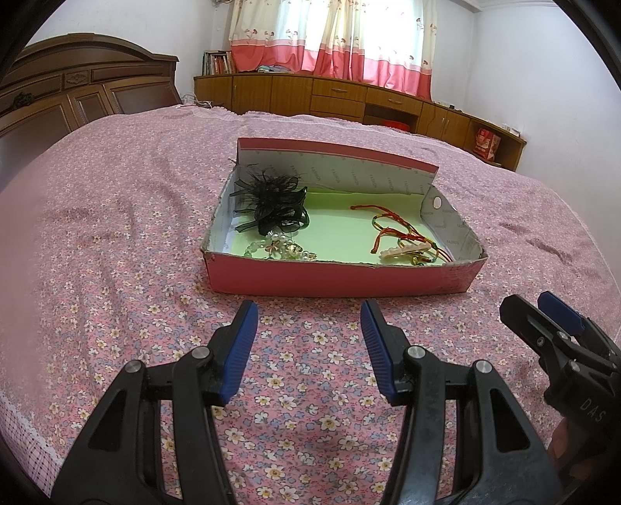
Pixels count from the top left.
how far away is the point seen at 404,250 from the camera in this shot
25 cm

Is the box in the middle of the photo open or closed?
The box is open at the top, so its contents can be seen.

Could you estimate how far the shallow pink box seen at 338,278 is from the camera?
18 cm

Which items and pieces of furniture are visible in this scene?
The scene shows a bed with a wooden headboard, a box holding a black feathery accessory, a beaded item and a red cord item, a long wooden cabinet, books, and curtains.

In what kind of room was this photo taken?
A bedroom

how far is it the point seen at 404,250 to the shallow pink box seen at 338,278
11 cm

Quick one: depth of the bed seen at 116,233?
22 cm

